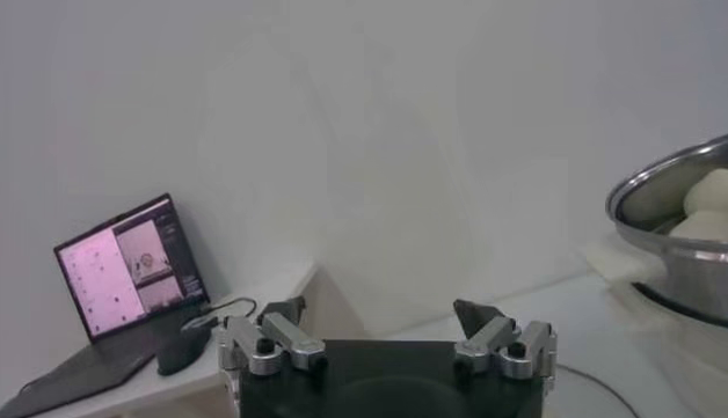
Query: Tell me the distance from the camera to the spot at (x=46, y=174). (in centimetres)
Result: 88.0 cm
Query: How far from the spot at (x=182, y=222) is the spot at (x=46, y=174)? (in centimetres)
Result: 35.6 cm
Query: how far away is the spot at (x=276, y=149) from the camera in this shot
(in centimetres)
Result: 75.8 cm
Query: What distance is the spot at (x=186, y=161) from the camera at? (in centimetres)
Result: 80.3 cm
Query: What's the depth of the spot at (x=423, y=104) in this frame? (in centimetres)
Result: 68.3 cm
